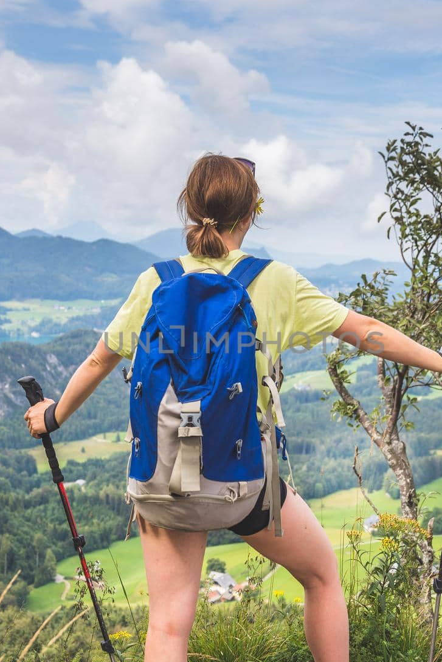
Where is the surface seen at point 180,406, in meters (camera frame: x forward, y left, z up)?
(2.06, 0.12, -0.23)

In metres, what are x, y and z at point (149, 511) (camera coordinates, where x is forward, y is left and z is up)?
(2.17, 0.23, -0.59)

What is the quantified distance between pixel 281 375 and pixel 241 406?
37 cm

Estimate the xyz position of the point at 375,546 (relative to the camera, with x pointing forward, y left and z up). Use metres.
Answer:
(3.49, -0.82, -1.14)

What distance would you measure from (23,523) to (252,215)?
7600cm

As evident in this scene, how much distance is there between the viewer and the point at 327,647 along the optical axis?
2.57 meters

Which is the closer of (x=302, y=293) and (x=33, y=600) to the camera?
(x=302, y=293)

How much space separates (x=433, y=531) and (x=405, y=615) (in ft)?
2.91

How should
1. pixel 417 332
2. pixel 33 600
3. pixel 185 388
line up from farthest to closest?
pixel 33 600, pixel 417 332, pixel 185 388

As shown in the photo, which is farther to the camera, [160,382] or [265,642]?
[265,642]

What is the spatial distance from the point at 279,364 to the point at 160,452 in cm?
56

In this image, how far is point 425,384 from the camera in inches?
222

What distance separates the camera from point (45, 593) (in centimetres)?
5865

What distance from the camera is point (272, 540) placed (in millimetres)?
2367

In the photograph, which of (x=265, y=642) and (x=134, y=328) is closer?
(x=134, y=328)

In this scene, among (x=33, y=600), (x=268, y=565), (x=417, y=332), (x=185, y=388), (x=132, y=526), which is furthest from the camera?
(x=33, y=600)

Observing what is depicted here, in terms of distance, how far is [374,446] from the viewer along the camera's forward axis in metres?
5.79

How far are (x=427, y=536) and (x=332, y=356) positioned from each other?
7.94 ft

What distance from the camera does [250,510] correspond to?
7.34ft

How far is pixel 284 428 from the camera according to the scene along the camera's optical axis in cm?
233

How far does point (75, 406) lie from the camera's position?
2.60 meters

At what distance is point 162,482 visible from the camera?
82.8 inches

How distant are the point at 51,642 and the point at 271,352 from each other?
1.72m
